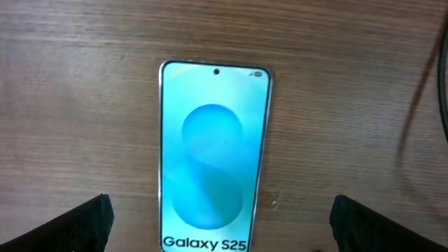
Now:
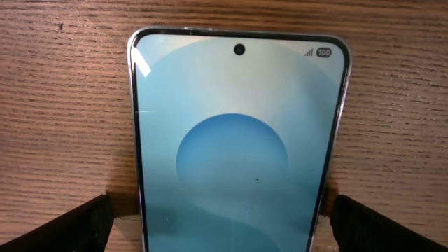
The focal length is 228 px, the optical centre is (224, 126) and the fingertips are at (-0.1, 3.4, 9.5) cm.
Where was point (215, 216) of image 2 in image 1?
[202, 164]
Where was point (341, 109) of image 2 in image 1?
[269, 104]
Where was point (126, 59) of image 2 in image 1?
[157, 75]
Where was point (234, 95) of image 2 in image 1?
[213, 94]
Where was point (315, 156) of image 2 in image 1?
[256, 129]
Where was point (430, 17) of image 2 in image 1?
[312, 58]
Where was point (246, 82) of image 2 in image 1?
[220, 88]
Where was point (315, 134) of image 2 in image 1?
[255, 117]
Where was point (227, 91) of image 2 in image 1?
[210, 92]
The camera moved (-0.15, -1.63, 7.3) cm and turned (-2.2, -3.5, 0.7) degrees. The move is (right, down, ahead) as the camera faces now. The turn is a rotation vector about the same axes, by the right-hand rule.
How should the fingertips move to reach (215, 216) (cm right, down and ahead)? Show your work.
In image 1: (202, 164)
Lens distortion: small
Without the rotation = (202, 164) rotated by (2.2, 3.5, -0.7) degrees = (216, 155)
Disparity in y = 155 - 216 = -61 px
Pixels from centre = 155 - 126 = 29 px
Depth = (focal length * move down - pixels from centre * move ahead) / disparity = (228 * (-1.63) - 29 * 7.3) / (-61) = (-371.64 - 211.7) / (-61) = -583.34 / (-61) = 9.6 cm
Right of the camera = (x - centre x) * depth / focal length = (215 - 224) * 9.6 / 228 = -0.4 cm
Down from the camera = (y - centre y) * depth / focal length = (216 - 126) * 9.6 / 228 = 3.8 cm
Offset = (right, down, depth) - fingertips = (-0.4, 3.8, 9.6) - (-0.1, 3.4, 9.5) = (-0.3, 0.4, 0.1) cm
Would the fingertips close on that exact spot? yes
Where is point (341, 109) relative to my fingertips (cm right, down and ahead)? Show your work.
In image 1: (269, 104)
Lens distortion: small
Without the rotation = (269, 104) rotated by (2.2, 3.5, -0.7) degrees = (284, 94)
Disparity in x = 284 - 341 = -57 px
Pixels from centre = 284 - 224 = 60 px
Depth = (focal length * move right - pixels from centre * move ahead) / disparity = (228 * (-0.15) - 60 * 7.3) / (-57) = (-34.2 - 438) / (-57) = -472.2 / (-57) = 8.3 cm
Right of the camera = (x - centre x) * depth / focal length = (341 - 224) * 8.3 / 228 = 4.3 cm
Down from the camera = (y - centre y) * depth / focal length = (109 - 126) * 8.3 / 228 = -0.6 cm
Offset = (right, down, depth) - fingertips = (4.3, -0.6, 8.3) - (-0.1, 3.4, 9.5) = (4.4, -4.0, -1.2) cm
Would the fingertips close on that exact spot? no
